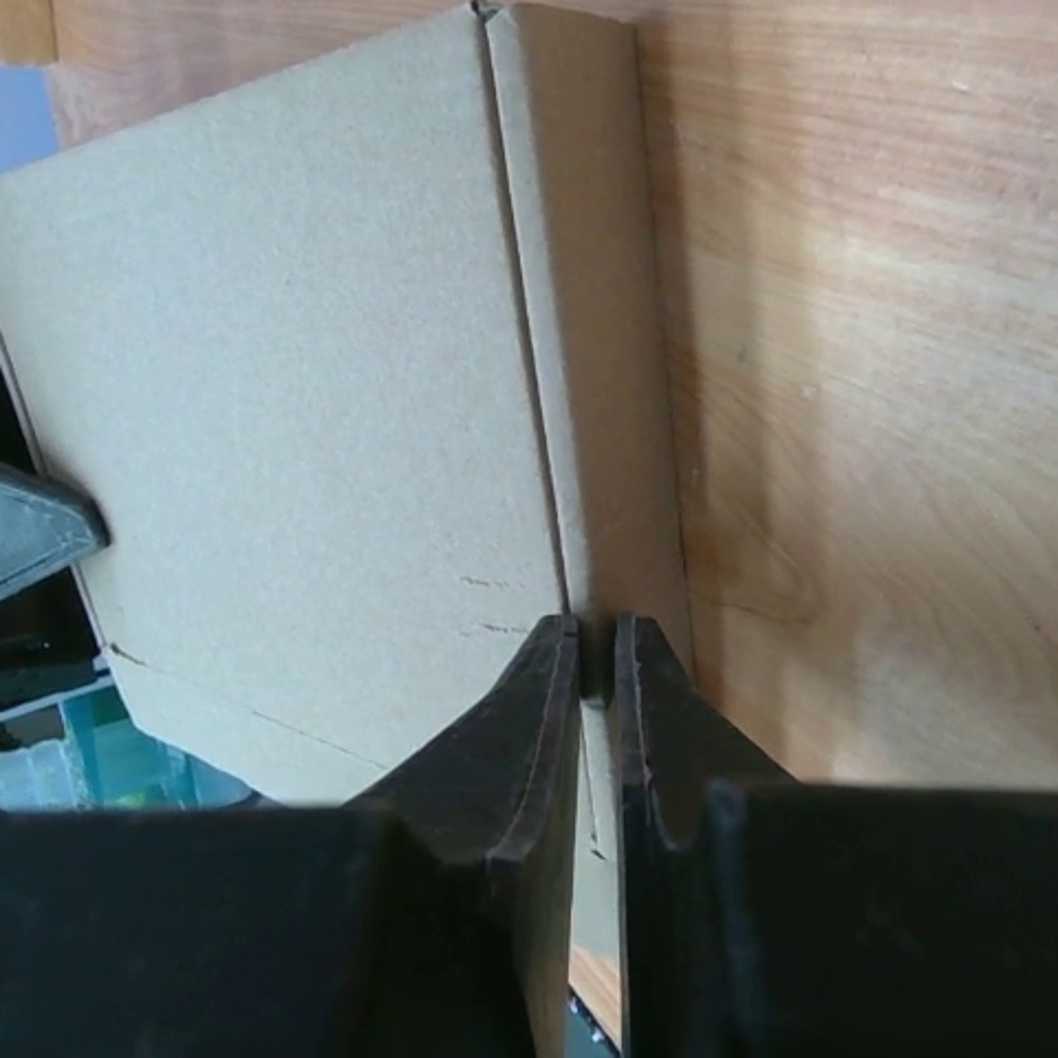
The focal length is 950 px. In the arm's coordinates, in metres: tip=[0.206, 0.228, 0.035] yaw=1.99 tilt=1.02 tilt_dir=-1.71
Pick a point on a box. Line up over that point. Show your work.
Box: at (316, 285)
Going straight down, the gripper lands at: (700, 586)
Offset right in the picture ≈ -0.052 m
Offset up in the picture ≈ 0.050 m
Picture right, in the arm's axes = (cos(yaw), sin(yaw)) = (cos(1.99), sin(1.99)) = (-0.407, 0.913)
Picture up, in the arm's axes = (-sin(yaw), cos(yaw)) = (-0.913, -0.407)
Move = offset right * picture right + offset up * picture up = -0.052 * (-0.407, 0.913) + 0.050 * (-0.913, -0.407) = (-0.024, -0.068) m
New position = tip + move = (0.206, 0.228) + (-0.024, -0.068) = (0.182, 0.160) m
Distance to move = sqrt((-0.024)^2 + (-0.068)^2) = 0.072 m
Lined up before the move (within 0.02 m)? 0.072 >= 0.02, so no
